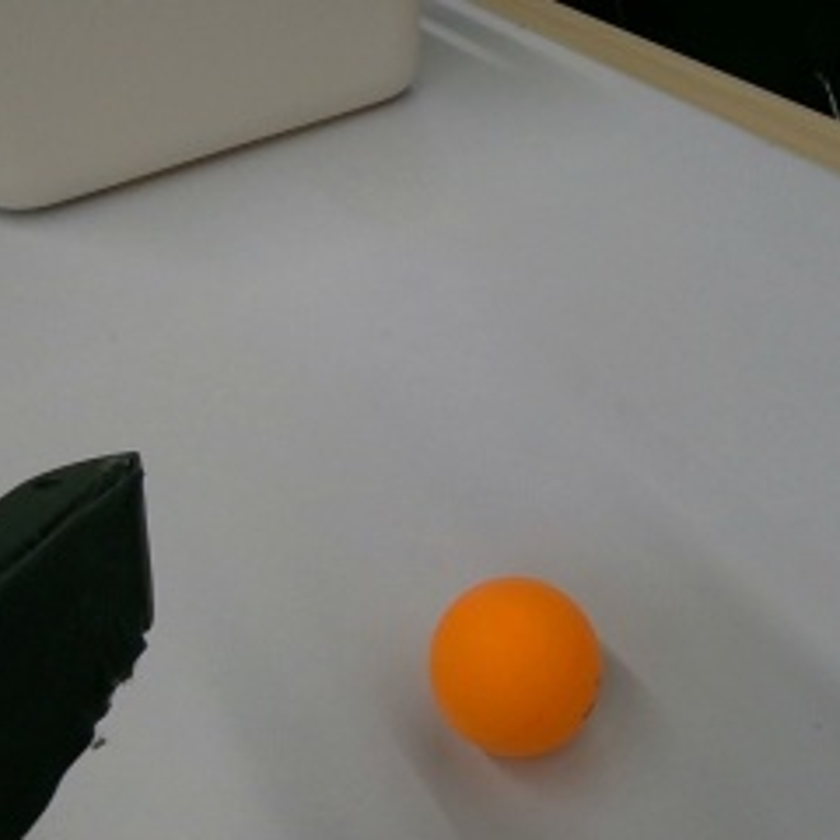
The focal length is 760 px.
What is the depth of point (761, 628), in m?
0.200
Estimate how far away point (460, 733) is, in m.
0.185
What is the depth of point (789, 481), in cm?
23.2
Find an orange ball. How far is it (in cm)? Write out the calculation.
Pixel: (512, 652)
Endpoints: (516, 579), (516, 754)
Size in pixels = 754 − 579 = 175 px
Actual size ≈ 3.7 cm
Distance from the camera = focal length × actual size / size in pixels = 760 × 3.7 / 175 = 16.1 cm
